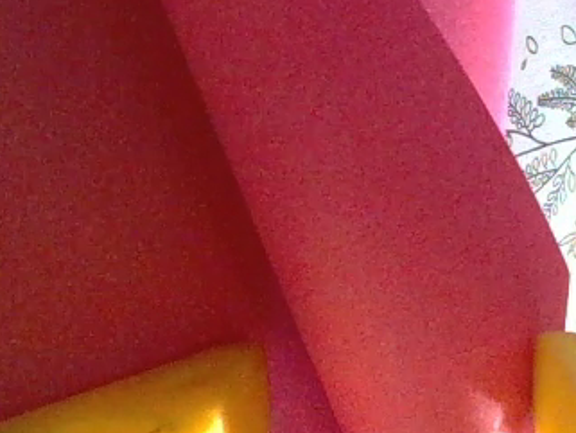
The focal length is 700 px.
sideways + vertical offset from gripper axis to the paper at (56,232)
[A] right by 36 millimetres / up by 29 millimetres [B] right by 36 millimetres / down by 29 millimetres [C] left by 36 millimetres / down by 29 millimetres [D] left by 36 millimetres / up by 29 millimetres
[D] left by 36 millimetres / up by 29 millimetres

